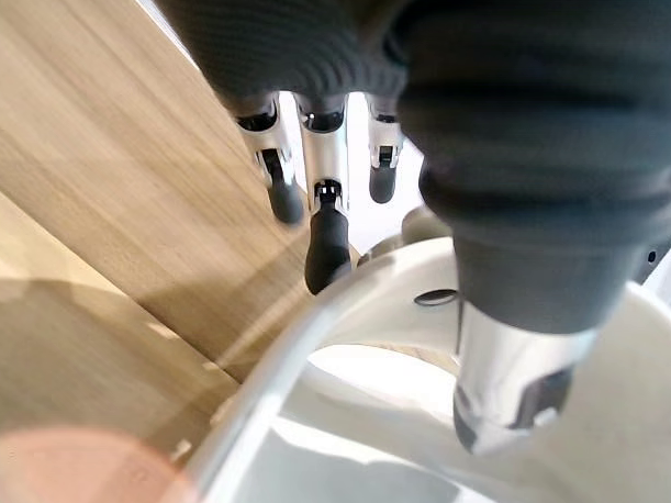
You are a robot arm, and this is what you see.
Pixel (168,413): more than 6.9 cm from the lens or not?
Yes.

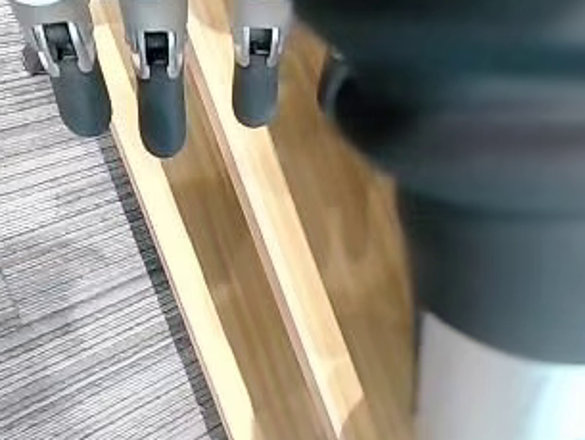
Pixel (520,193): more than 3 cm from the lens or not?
Yes.

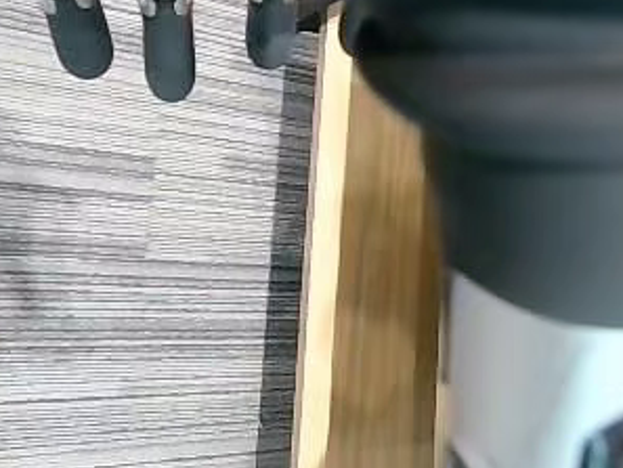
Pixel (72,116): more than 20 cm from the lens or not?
Yes.

